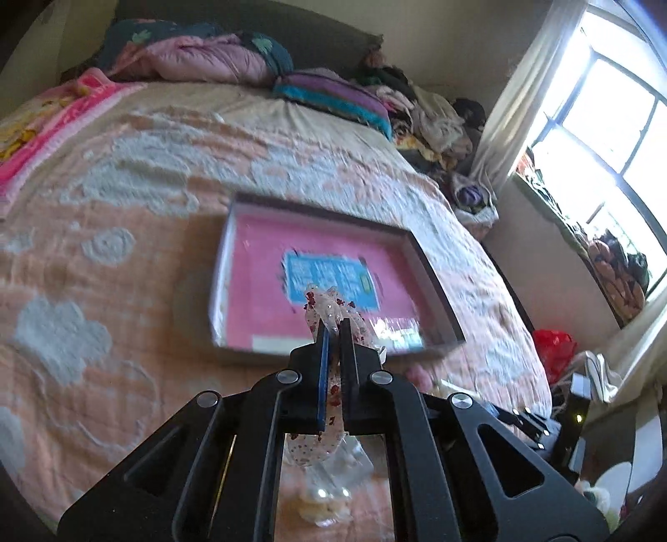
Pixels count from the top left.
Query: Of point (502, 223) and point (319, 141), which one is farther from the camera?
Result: Depth comparison of point (319, 141) and point (502, 223): the farther is point (502, 223).
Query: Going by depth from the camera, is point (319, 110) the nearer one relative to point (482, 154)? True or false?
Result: True
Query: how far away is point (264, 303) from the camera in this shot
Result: The distance from the camera to point (264, 303) is 0.272 metres.
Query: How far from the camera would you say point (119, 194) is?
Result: Point (119, 194) sits 0.274 metres from the camera.
